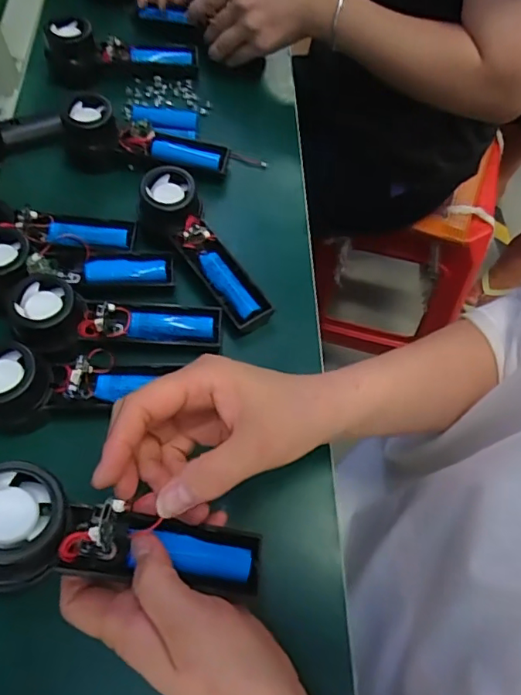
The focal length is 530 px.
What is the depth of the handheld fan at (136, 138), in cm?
51.0
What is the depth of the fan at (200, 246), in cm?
45.1
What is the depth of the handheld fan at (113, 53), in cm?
58.5
